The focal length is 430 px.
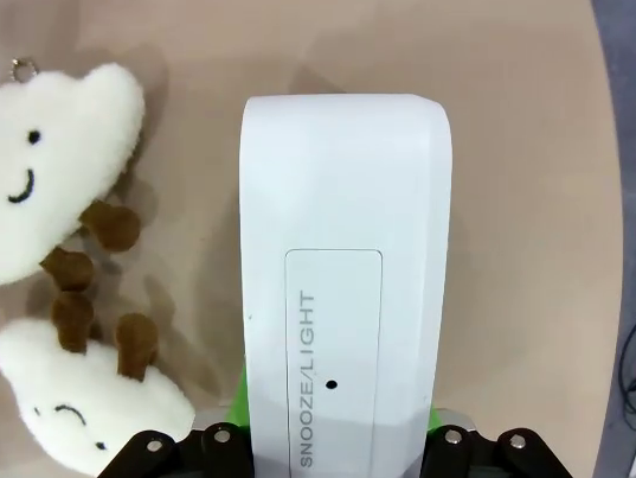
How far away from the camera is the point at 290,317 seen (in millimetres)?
91

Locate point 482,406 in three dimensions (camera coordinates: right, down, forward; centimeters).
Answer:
(7.8, 7.9, 18.3)

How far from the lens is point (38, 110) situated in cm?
12.7

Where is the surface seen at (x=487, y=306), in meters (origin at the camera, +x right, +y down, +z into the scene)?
(0.073, 0.029, 0.173)

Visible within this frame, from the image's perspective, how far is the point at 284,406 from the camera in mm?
95

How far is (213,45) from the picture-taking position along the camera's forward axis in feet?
0.511

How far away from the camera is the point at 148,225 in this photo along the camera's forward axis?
0.558 ft

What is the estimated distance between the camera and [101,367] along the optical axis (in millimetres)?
150

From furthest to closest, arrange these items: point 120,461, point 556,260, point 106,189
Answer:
point 556,260 → point 106,189 → point 120,461

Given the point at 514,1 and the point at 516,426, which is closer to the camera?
the point at 514,1

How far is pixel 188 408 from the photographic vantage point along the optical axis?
163 millimetres

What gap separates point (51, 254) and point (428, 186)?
143 millimetres

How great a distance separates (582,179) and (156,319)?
0.197m

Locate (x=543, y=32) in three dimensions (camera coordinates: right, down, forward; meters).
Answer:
(0.095, -0.089, 0.151)

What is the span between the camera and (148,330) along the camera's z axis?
0.161 meters

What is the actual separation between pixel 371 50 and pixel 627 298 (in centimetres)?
129.7

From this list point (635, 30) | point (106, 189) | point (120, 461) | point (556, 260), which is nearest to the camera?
point (120, 461)

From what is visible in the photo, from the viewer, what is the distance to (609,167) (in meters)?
0.160

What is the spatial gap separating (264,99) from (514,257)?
13.0 cm

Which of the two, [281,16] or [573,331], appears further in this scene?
[573,331]

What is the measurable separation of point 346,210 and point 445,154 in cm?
2.4

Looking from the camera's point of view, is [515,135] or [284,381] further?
[515,135]

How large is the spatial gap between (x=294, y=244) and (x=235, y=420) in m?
0.053
